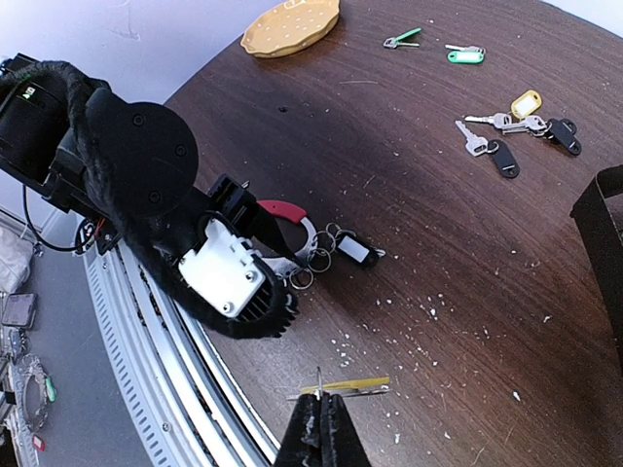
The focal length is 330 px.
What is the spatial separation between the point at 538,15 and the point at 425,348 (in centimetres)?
51.4

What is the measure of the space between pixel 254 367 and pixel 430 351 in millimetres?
166

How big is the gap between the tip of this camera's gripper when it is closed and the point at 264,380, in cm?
22.4

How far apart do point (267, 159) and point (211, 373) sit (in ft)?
0.866

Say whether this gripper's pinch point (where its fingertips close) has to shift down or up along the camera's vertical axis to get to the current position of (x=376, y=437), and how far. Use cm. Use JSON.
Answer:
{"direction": "down", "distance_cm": 11.7}

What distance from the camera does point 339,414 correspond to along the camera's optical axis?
0.077 meters

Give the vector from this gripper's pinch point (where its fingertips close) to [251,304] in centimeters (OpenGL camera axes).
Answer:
(-4.1, 1.0, -10.7)

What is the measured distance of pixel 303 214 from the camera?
13.76 inches

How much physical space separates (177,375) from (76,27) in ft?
2.125

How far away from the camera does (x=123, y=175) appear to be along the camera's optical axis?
0.133 meters

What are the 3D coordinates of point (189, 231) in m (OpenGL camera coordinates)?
(-0.091, 0.000, -0.227)

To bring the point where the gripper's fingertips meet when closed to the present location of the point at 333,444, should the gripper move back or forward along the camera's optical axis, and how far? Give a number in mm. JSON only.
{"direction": "back", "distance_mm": 27}

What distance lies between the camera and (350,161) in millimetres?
361

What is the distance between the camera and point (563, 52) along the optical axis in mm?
316

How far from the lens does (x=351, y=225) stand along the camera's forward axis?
329 millimetres

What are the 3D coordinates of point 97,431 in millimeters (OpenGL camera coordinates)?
(-301, -277, -329)

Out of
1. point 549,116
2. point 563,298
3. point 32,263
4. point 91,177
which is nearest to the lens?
point 91,177

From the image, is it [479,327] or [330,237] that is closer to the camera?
[479,327]

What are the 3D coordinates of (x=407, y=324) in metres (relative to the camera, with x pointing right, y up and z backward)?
(0.078, -0.080, -0.269)

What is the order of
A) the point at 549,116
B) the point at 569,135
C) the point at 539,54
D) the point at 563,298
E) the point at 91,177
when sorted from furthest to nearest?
the point at 539,54, the point at 549,116, the point at 569,135, the point at 563,298, the point at 91,177

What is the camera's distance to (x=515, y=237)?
0.262m

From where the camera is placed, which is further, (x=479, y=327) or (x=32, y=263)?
(x=32, y=263)

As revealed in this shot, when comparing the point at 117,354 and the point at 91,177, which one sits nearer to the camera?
the point at 91,177

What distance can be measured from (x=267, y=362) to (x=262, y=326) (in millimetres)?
128

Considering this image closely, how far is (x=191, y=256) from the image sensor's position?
0.229 metres

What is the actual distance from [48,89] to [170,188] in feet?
0.382

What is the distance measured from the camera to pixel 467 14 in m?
0.404
